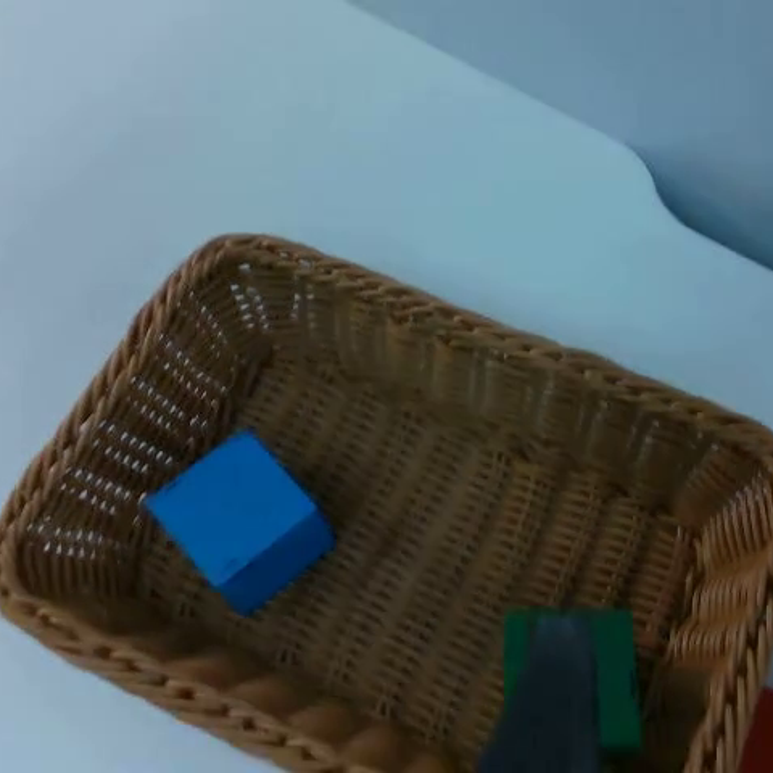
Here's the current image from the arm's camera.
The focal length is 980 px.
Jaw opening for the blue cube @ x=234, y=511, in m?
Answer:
About 0.048 metres.
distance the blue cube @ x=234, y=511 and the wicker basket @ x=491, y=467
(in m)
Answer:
About 0.118 metres.
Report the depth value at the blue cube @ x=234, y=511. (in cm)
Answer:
About 39.1 centimetres.
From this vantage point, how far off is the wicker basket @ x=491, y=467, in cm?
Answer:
About 44.9 centimetres.
